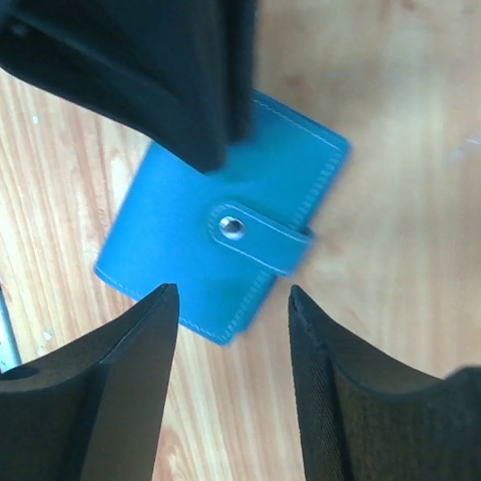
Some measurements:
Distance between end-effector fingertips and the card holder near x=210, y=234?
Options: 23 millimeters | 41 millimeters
41 millimeters
